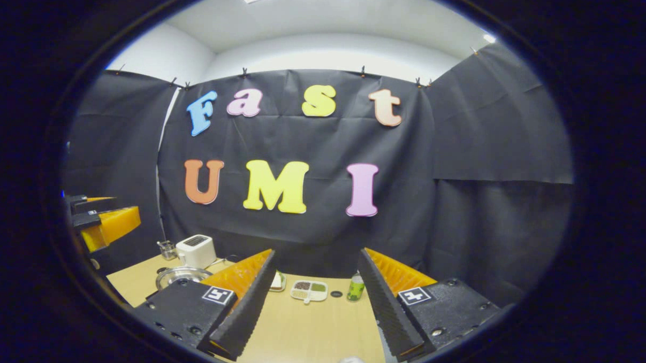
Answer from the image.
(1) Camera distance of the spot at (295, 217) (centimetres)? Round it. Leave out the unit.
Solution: 90
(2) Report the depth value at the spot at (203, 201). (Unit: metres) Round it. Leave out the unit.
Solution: 0.87
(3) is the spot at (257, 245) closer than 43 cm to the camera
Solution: no
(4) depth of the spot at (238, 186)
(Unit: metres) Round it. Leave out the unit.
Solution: 0.89
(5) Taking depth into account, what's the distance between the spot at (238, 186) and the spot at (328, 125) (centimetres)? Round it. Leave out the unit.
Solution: 64
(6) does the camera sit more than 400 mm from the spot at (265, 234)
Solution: yes
